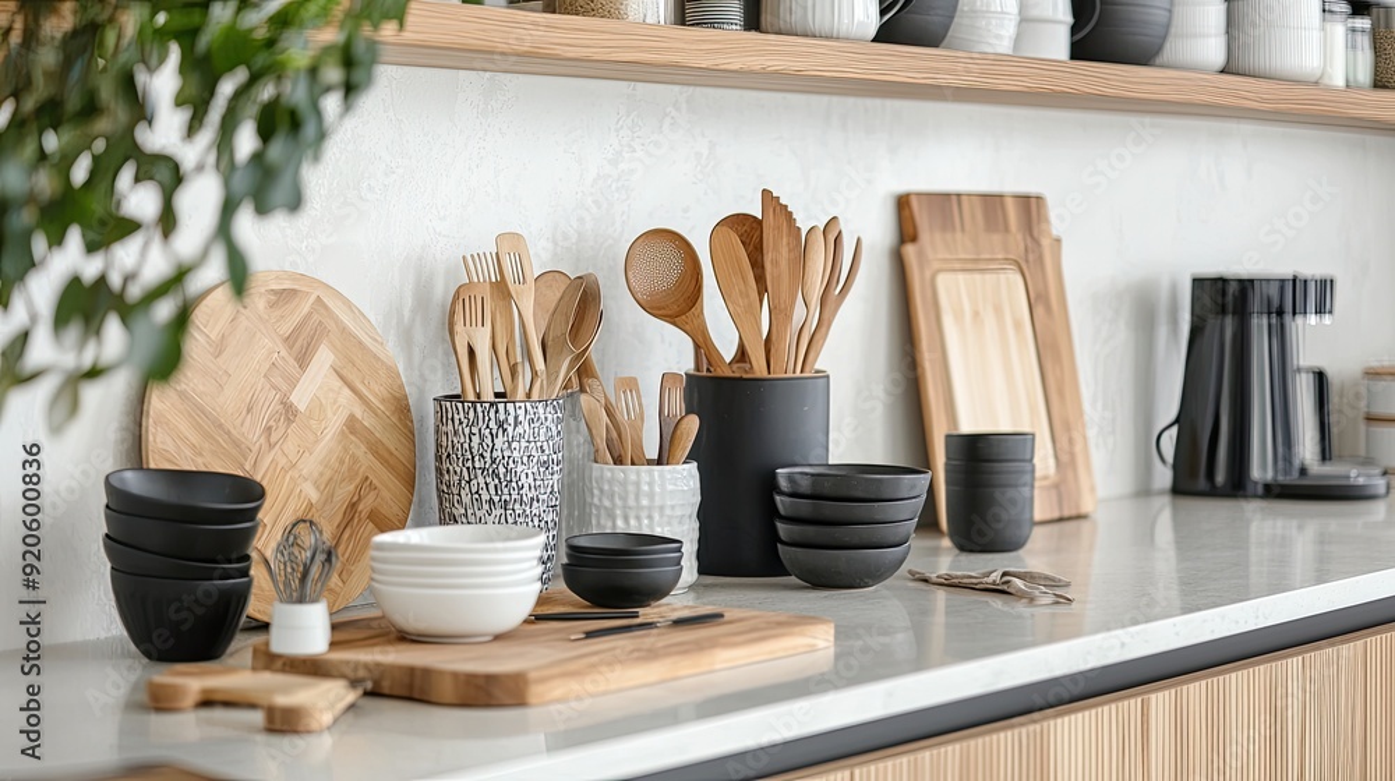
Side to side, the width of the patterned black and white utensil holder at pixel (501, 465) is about 0.14 m.
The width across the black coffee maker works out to 0.22 m.
